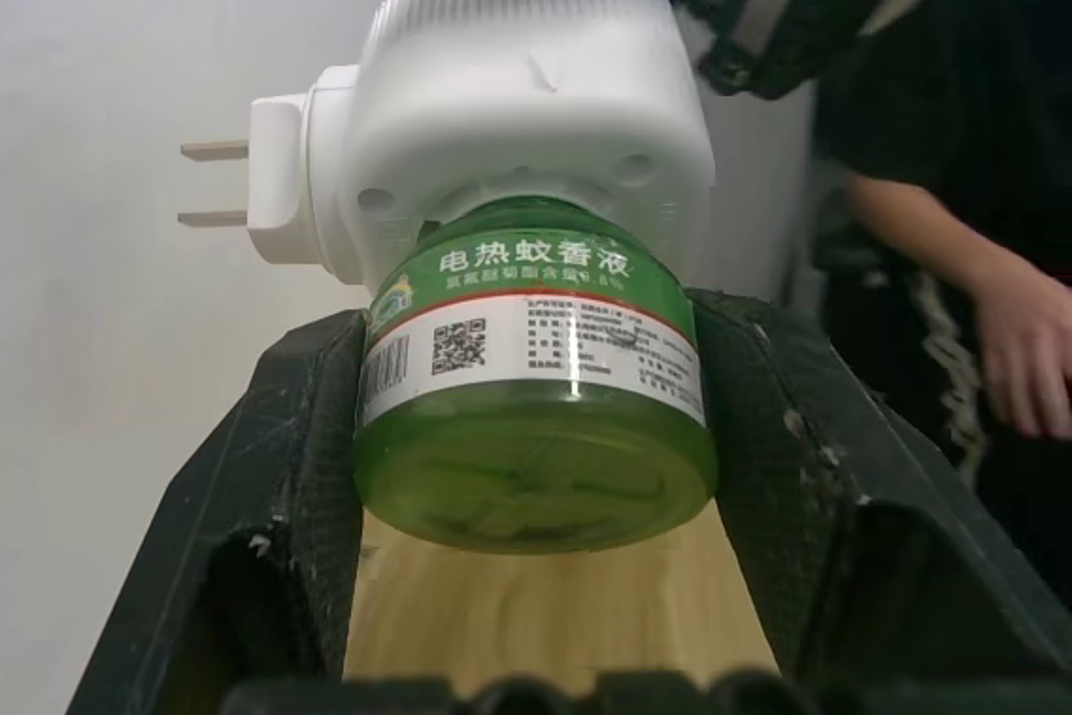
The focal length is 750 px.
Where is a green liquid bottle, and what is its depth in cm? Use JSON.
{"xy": [533, 423], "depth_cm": 7.1}
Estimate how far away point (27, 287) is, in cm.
23.7
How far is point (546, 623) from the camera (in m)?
0.327
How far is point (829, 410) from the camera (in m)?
0.067
